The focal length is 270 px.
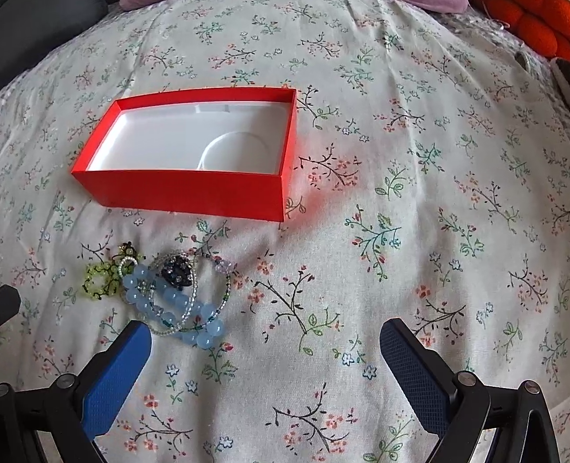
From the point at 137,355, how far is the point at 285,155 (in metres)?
0.135

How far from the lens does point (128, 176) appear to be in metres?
0.171

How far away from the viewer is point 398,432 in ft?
0.437

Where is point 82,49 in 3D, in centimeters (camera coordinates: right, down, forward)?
(-38.2, -36.3, 33.1)

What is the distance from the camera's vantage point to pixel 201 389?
6.14 inches

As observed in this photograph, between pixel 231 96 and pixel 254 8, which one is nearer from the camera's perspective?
pixel 231 96

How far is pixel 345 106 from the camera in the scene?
0.255m

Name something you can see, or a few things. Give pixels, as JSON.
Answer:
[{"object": "green bead bracelet", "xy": [99, 280]}, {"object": "light blue bead bracelet", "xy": [172, 309]}]

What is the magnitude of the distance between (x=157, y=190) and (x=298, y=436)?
197 mm

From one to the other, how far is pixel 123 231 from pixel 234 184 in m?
0.117

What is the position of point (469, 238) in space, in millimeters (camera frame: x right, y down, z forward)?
(152, 4, 188)

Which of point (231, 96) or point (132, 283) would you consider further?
point (231, 96)

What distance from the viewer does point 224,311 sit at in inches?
7.03

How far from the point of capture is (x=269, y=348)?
165 mm

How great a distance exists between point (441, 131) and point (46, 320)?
1.416 ft

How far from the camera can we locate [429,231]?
0.651 feet

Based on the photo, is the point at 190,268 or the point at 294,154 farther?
the point at 294,154

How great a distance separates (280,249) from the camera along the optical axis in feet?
0.631
